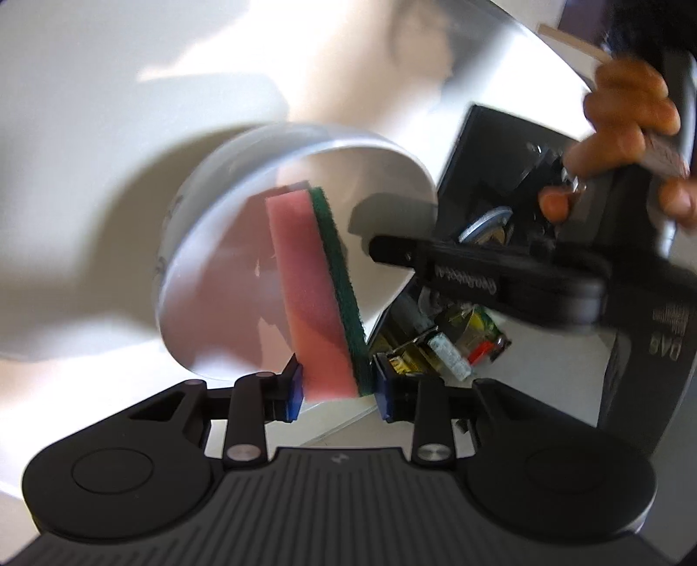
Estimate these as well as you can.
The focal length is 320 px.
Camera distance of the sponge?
Looks like 137 mm.
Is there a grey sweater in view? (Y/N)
N.
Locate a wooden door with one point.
I can't see the wooden door here.
